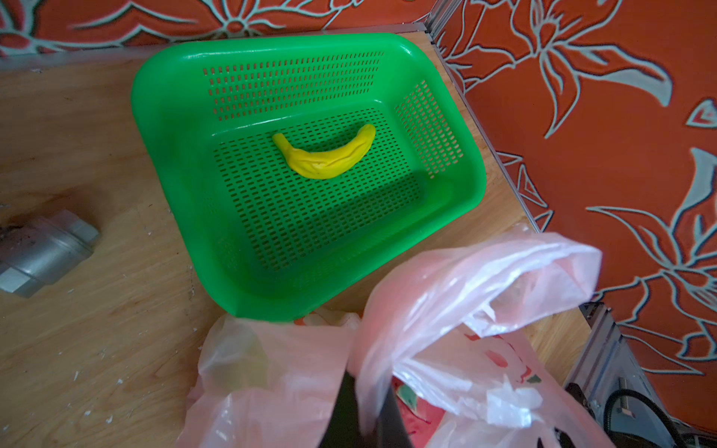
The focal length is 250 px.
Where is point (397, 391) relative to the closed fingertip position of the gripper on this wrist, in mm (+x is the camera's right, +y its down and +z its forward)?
(25, 67, 86)

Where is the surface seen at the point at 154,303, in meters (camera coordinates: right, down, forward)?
(-0.214, 0.084, 0.258)

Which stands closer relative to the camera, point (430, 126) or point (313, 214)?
point (313, 214)

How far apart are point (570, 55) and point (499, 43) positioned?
135 mm

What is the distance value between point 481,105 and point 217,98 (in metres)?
0.568

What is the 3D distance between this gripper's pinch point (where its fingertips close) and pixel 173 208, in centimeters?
19.4

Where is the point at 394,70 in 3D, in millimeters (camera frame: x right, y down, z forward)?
(52, -222, 408)

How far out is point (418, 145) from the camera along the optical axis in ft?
1.422

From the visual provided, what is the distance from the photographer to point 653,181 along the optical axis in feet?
1.417

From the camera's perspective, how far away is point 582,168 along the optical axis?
1.646 ft

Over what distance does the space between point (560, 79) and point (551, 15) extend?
10.4 centimetres

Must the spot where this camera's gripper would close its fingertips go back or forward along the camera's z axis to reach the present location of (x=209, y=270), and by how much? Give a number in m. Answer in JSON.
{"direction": "forward", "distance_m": 0.104}

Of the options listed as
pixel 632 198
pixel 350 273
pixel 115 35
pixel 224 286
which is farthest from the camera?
pixel 632 198

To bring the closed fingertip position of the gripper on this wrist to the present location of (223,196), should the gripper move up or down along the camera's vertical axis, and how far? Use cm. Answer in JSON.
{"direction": "up", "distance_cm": 7.4}

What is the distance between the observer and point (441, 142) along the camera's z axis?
15.55 inches

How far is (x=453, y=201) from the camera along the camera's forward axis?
1.164 ft

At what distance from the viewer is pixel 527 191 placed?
0.601 meters

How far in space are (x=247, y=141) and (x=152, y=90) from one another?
118 mm

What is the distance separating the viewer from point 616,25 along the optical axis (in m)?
0.395

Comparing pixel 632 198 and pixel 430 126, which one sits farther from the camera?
pixel 632 198

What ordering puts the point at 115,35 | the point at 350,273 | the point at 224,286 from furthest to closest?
1. the point at 115,35
2. the point at 350,273
3. the point at 224,286

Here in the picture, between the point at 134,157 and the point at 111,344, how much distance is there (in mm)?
184

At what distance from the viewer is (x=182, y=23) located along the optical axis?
1.087ft

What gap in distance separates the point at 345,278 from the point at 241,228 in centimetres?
15.4

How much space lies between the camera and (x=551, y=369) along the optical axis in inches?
17.75

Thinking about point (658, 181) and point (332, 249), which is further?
point (658, 181)

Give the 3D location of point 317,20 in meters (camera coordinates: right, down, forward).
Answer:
(-0.079, -0.321, 0.438)
